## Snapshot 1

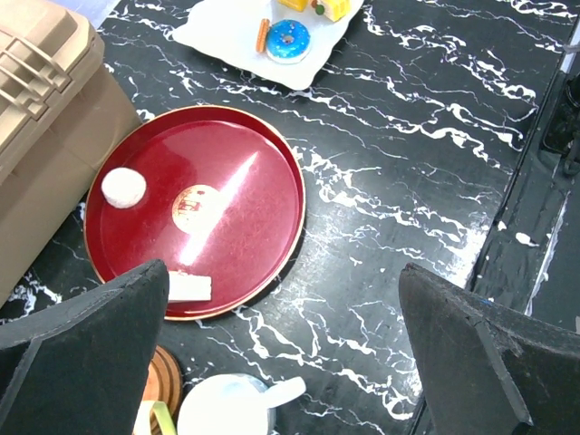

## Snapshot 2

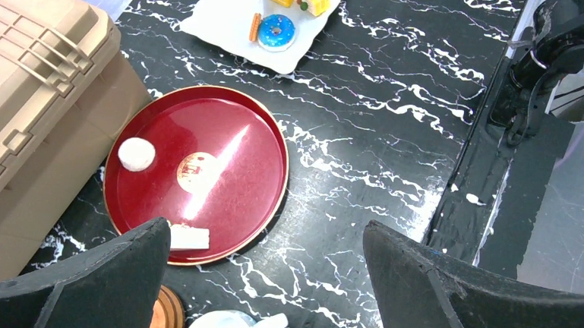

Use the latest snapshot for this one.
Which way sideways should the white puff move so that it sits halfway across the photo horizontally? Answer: Right
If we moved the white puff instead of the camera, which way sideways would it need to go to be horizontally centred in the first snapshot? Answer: Right
